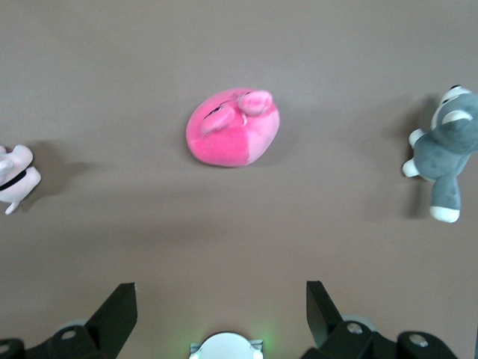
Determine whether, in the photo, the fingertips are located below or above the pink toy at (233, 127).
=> Below
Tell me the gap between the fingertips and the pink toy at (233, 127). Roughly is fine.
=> Roughly 15 inches
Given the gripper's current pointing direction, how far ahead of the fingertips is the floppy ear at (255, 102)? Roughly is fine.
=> Roughly 13 inches
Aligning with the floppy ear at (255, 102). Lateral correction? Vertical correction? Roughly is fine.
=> Right 1 inch / up 6 inches
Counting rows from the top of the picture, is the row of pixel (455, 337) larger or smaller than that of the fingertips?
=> Larger
